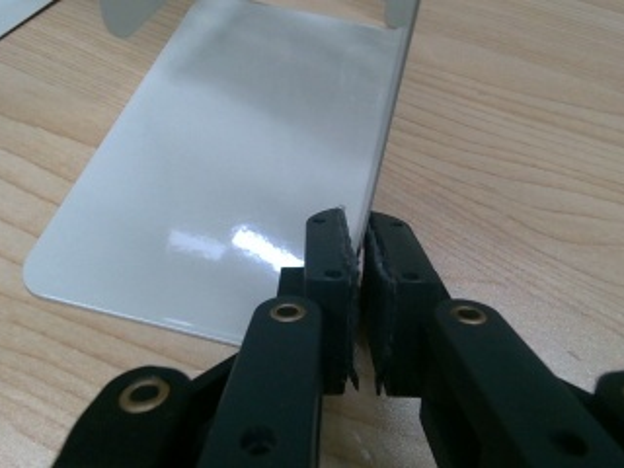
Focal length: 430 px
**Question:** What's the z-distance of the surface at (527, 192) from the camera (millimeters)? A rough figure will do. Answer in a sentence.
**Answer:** The z-distance from the camera to the surface at (527, 192) is 129 mm.

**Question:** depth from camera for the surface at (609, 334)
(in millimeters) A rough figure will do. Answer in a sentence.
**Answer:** The estimated depth of the surface at (609, 334) from the camera is 106 mm.

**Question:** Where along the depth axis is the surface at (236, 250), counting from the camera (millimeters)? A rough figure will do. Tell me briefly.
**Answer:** The surface at (236, 250) is at a depth of 118 mm.

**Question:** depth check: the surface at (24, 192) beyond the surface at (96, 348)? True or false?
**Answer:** True.

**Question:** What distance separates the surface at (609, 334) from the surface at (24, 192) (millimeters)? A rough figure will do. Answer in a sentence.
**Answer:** The straight-line distance between the surface at (609, 334) and the surface at (24, 192) is 168 mm.

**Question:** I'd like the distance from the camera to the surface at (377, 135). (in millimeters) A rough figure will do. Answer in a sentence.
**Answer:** From the lens, the surface at (377, 135) is about 140 mm away.

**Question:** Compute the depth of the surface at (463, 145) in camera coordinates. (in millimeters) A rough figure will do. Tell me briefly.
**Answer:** The surface at (463, 145) sits 139 mm from the camera.

